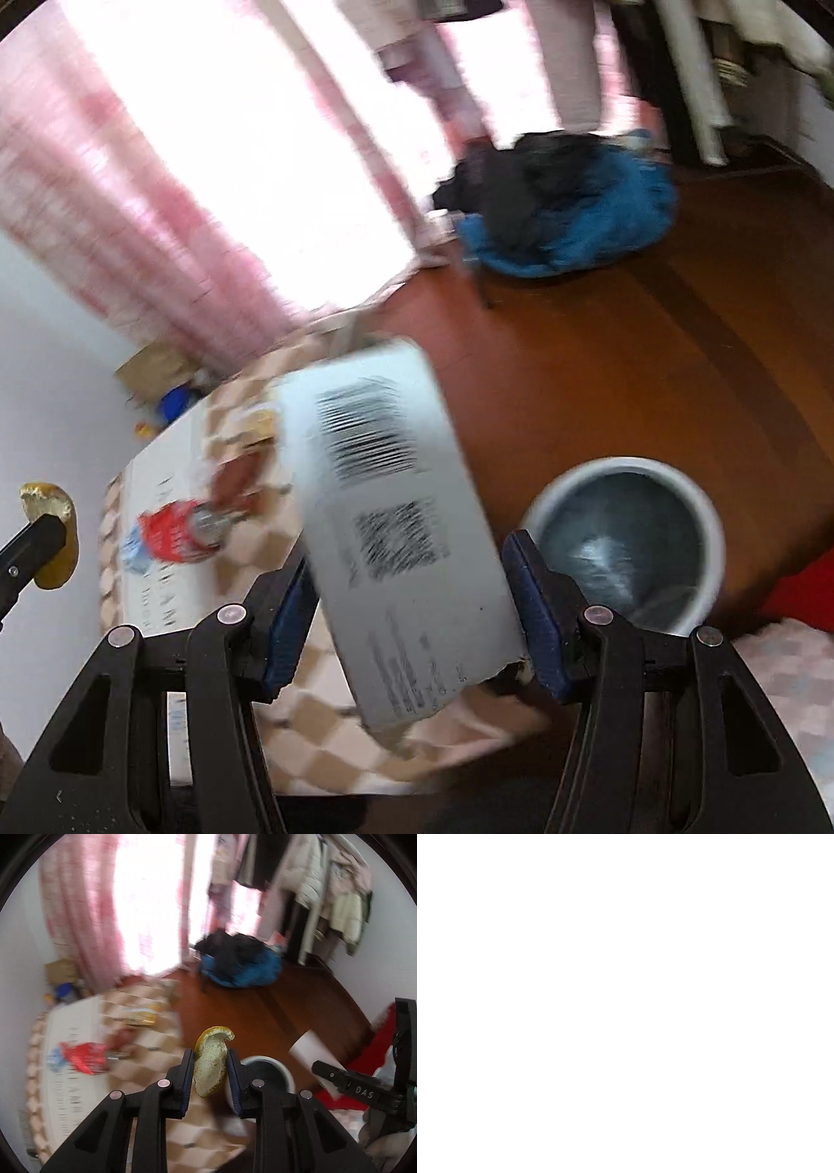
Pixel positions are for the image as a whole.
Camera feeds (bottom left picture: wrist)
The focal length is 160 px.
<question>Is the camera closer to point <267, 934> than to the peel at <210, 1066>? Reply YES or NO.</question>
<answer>NO</answer>
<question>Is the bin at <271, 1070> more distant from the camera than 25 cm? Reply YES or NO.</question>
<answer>YES</answer>
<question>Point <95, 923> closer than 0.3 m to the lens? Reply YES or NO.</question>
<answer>NO</answer>
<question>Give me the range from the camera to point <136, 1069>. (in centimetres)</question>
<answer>33.0</answer>
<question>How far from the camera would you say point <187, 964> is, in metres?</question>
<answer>1.263</answer>
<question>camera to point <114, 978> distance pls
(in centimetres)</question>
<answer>96.8</answer>
